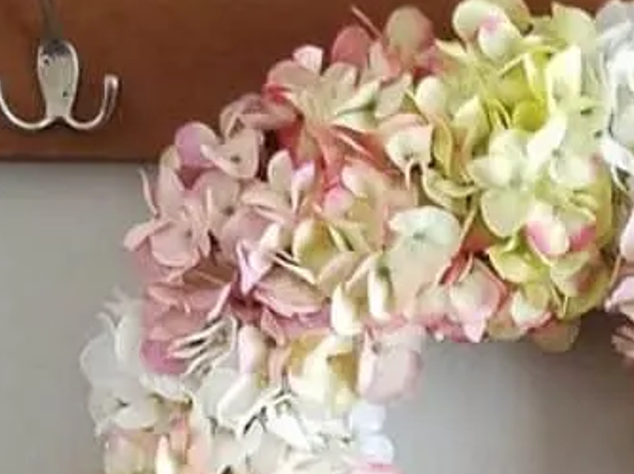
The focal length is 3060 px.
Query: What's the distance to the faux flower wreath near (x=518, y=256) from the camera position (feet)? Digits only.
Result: 4
